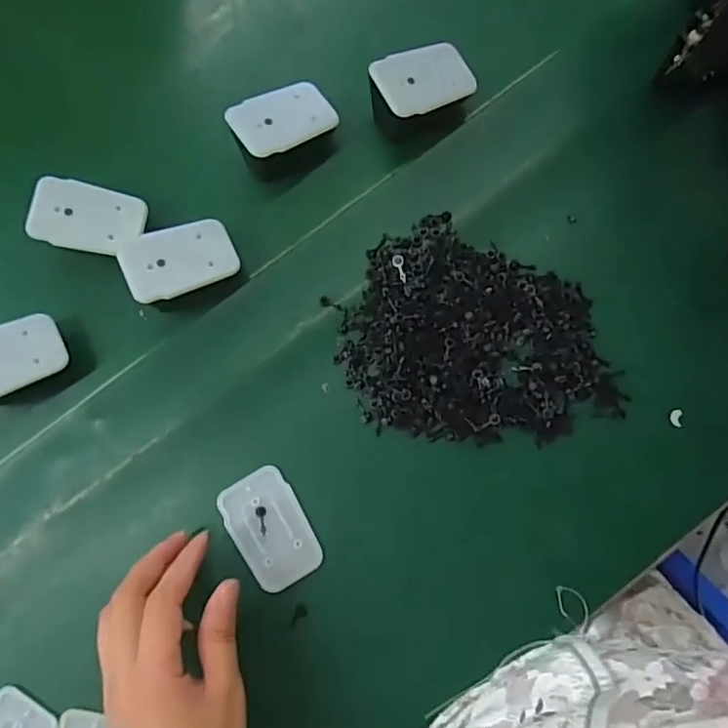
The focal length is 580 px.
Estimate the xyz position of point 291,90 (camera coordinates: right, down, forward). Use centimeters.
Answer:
(-4.8, -18.3, 38.8)

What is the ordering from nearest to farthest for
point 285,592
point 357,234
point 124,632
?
point 124,632 < point 285,592 < point 357,234

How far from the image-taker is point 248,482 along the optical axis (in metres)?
0.365

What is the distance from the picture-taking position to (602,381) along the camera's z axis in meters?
0.370

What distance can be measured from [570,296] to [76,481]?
343 mm

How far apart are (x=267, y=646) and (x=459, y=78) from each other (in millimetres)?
383

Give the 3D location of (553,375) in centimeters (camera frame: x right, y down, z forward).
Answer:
(12.0, 0.7, 36.9)

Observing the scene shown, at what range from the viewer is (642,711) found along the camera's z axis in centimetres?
19.3

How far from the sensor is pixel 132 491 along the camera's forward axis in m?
0.374

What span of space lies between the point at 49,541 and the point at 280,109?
0.316 m

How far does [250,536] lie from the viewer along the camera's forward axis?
36.1 centimetres

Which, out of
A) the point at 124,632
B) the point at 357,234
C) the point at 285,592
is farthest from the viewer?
the point at 357,234

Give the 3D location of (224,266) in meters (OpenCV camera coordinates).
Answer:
(-0.090, -0.063, 0.377)

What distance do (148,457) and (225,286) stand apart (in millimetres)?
124

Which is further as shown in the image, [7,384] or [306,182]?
[306,182]

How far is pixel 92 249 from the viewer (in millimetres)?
379

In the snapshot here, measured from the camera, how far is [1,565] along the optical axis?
37.1cm

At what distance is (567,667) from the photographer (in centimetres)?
22.4

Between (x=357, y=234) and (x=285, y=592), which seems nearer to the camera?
(x=285, y=592)

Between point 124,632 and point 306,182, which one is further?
point 306,182

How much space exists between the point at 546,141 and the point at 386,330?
17.2 cm

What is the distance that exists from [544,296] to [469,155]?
0.360ft

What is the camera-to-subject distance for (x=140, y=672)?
283 millimetres
